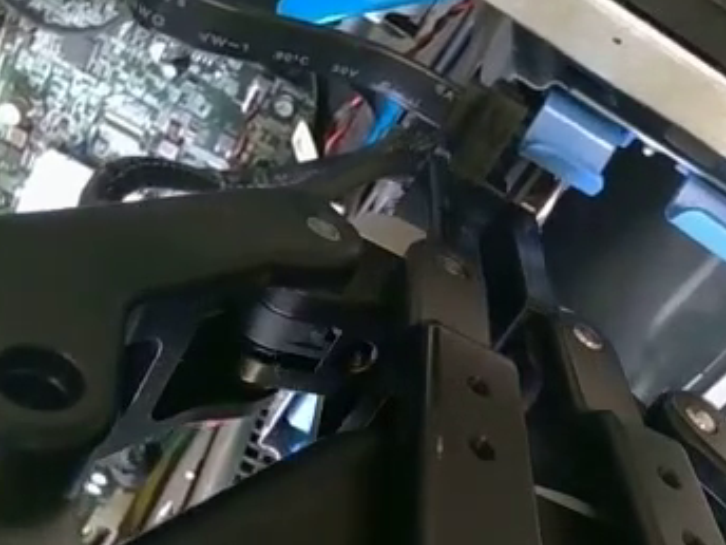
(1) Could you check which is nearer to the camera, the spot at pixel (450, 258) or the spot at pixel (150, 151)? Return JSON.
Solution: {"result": "spot at pixel (450, 258)"}
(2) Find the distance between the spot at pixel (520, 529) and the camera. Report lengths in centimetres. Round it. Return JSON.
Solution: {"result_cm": 8}
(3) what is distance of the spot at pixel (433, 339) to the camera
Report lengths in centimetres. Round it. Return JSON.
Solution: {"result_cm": 10}
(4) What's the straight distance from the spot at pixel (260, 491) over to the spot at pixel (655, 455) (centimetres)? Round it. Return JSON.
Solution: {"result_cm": 5}
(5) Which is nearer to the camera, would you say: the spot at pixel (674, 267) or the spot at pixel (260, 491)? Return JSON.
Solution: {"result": "spot at pixel (260, 491)"}
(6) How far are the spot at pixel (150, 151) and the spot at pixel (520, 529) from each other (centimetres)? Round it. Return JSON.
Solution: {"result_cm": 27}
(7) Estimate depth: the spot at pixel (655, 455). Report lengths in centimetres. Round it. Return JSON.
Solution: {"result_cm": 10}
